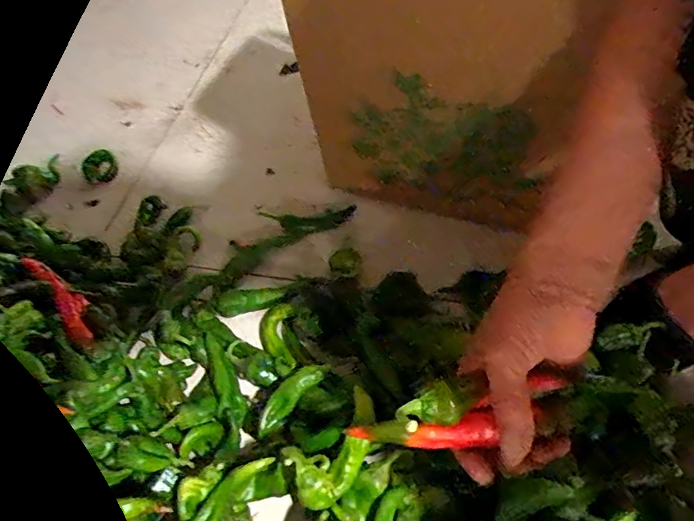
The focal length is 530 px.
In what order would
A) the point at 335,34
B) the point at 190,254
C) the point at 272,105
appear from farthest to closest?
1. the point at 272,105
2. the point at 190,254
3. the point at 335,34

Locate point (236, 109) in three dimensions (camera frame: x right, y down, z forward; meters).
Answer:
(-0.235, -0.320, 1.118)

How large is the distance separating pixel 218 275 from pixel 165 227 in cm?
10.2

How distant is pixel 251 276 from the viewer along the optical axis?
0.62 meters

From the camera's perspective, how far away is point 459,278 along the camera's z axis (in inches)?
21.90

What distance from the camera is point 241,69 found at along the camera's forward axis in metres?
1.00

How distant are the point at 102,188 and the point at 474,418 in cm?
63.6

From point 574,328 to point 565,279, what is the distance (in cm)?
3.1

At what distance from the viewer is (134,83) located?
102.0 centimetres

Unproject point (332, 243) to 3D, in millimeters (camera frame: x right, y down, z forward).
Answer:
(-16, -20, 611)

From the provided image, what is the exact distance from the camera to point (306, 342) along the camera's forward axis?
0.53m

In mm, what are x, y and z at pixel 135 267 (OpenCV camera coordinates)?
(-248, 8, 621)

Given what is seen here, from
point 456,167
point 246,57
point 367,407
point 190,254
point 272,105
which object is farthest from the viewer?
point 272,105

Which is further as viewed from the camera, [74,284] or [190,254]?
[190,254]

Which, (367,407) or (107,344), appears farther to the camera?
(107,344)

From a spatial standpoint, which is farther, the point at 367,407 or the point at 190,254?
the point at 190,254

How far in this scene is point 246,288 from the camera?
0.61 meters

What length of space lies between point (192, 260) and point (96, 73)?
598 mm

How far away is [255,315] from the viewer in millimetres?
577

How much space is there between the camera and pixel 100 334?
0.55m

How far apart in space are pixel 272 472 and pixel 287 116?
38.96 inches

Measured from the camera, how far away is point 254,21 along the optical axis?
1.31 metres
